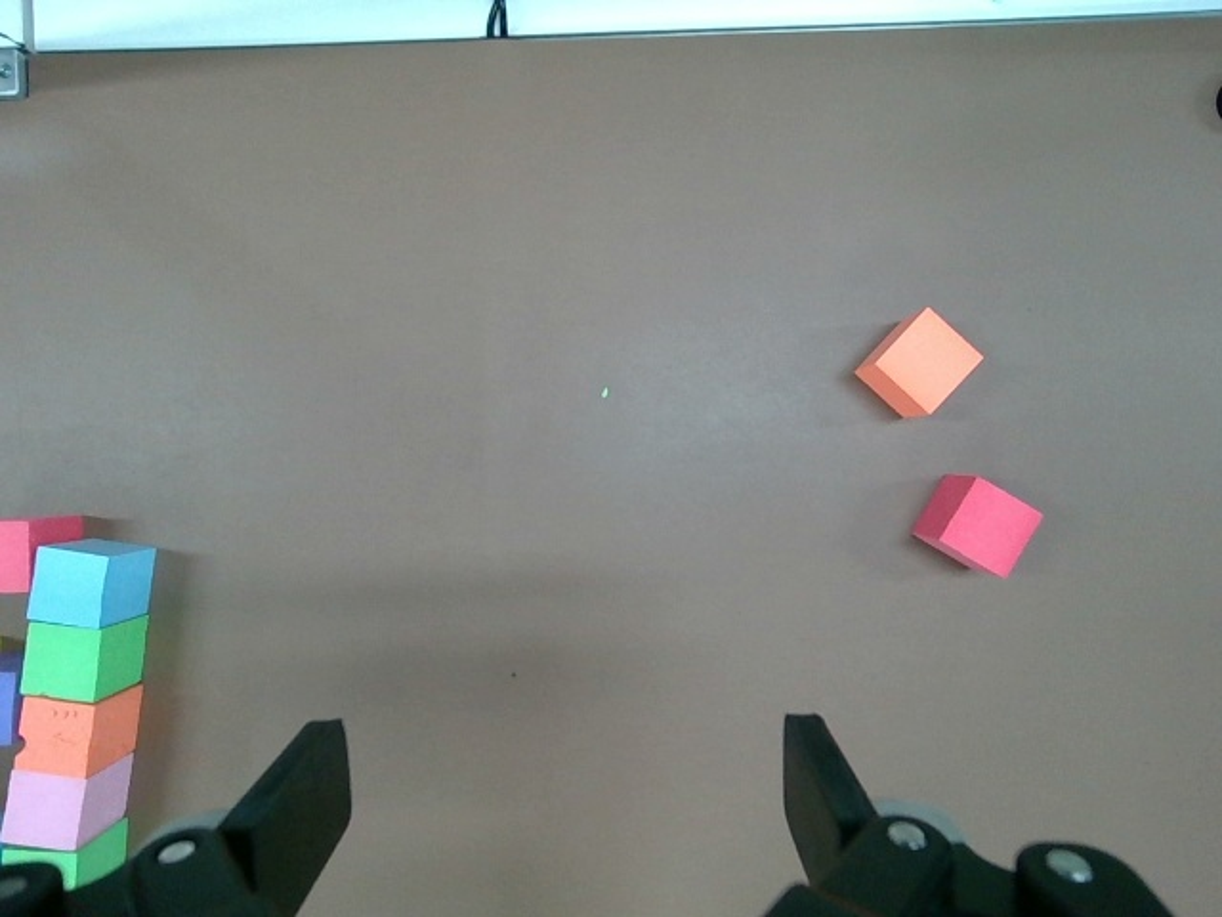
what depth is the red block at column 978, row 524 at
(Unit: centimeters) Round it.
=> I'd say 58 centimeters.
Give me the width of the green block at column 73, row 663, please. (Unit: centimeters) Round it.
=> The green block at column 73, row 663: about 6 centimeters.
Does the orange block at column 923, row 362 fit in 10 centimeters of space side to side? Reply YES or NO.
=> YES
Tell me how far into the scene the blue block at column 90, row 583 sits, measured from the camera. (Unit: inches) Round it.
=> The depth is 23 inches.
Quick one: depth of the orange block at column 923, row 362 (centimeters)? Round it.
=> Roughly 58 centimeters from the viewpoint.
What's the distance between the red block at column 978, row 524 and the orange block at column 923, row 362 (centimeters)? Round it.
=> About 14 centimeters apart.
